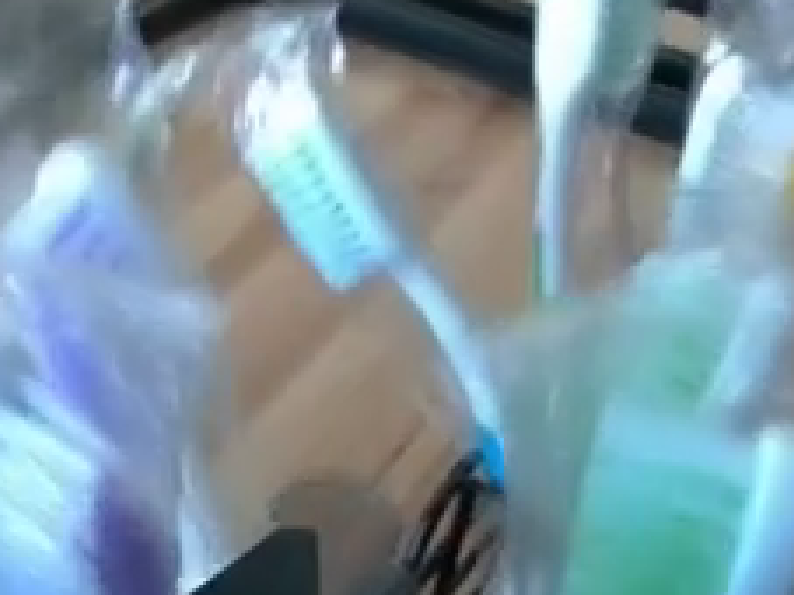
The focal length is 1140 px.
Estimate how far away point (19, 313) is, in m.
0.09
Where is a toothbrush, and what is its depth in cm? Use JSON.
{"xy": [295, 145], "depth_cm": 17.0}
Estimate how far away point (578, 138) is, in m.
0.20
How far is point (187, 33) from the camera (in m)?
0.59
